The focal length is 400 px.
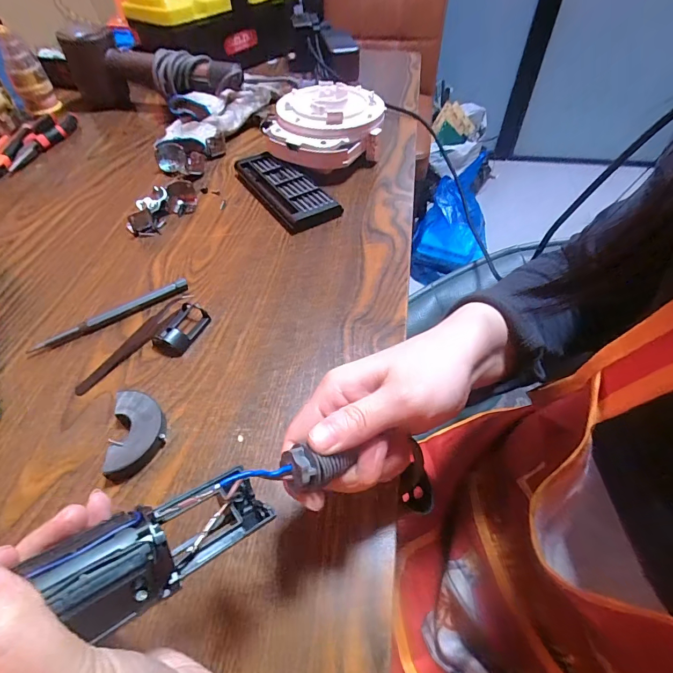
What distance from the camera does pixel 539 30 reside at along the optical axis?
5.093ft

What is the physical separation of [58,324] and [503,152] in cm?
205.3

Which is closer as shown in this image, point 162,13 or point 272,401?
point 272,401

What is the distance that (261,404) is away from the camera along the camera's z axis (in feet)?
0.99

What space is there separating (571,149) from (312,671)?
2534mm

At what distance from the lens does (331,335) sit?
0.34 meters

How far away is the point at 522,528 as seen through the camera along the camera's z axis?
329 mm

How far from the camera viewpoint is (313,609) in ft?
0.71

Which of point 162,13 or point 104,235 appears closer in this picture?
point 104,235

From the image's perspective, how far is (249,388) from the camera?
0.31 metres

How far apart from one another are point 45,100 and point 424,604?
2.783 ft

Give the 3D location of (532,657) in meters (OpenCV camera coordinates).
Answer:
(0.150, 0.246, 0.303)

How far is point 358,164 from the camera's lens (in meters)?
0.51

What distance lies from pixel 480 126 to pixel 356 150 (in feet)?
4.56

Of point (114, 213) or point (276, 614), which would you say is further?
point (114, 213)

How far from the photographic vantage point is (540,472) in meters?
0.33

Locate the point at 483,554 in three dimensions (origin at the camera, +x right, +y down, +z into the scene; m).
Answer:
(0.129, 0.191, 0.347)

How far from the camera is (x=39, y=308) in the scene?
0.36m

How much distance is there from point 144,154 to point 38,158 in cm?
13.7

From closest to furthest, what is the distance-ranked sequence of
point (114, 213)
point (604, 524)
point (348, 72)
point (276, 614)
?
point (276, 614)
point (604, 524)
point (114, 213)
point (348, 72)

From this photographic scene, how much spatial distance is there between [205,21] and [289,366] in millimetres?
660

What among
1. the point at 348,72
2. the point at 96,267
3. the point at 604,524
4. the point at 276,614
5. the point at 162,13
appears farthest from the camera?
the point at 348,72

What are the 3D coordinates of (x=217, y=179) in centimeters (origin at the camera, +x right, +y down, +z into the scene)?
(-15.4, -20.2, 50.9)
